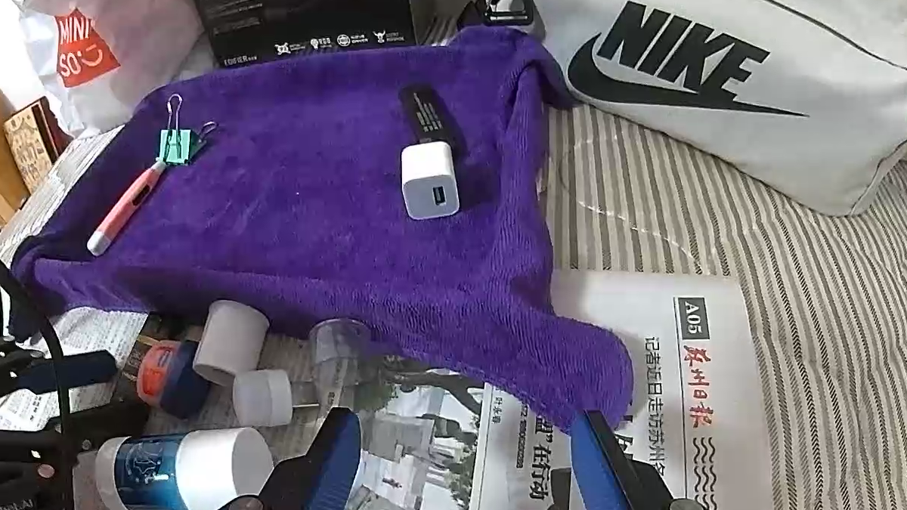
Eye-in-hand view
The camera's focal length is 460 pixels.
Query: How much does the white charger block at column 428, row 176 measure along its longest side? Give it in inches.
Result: A ruler laid along the white charger block at column 428, row 176 would read about 1.5 inches.
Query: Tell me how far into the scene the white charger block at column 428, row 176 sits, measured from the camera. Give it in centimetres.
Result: In this image, the depth of the white charger block at column 428, row 176 is roughly 21.3 centimetres.
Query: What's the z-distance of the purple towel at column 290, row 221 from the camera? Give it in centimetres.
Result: The purple towel at column 290, row 221 has a depth from the camera of 24.3 centimetres.
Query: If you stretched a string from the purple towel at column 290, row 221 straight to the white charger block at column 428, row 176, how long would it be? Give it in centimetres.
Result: The vector from the purple towel at column 290, row 221 to the white charger block at column 428, row 176 has a length of 8.7 centimetres.
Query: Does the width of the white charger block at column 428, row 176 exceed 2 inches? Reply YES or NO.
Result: NO.
